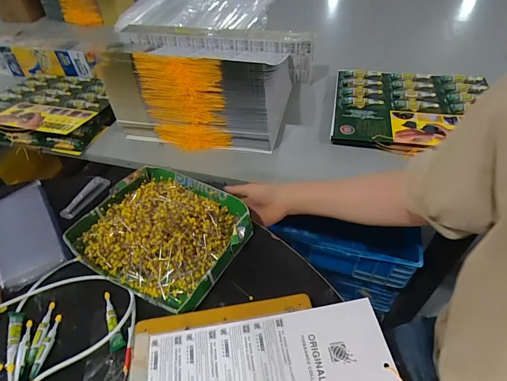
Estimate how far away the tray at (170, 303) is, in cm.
53.4
